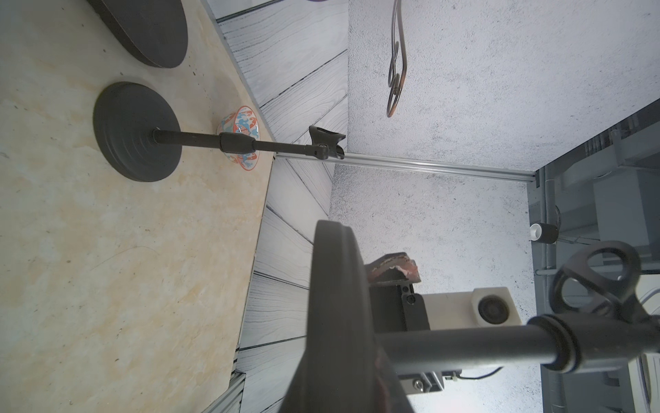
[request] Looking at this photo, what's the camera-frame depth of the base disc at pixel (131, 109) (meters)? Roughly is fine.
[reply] 0.28
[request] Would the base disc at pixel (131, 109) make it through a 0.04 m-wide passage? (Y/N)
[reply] N.
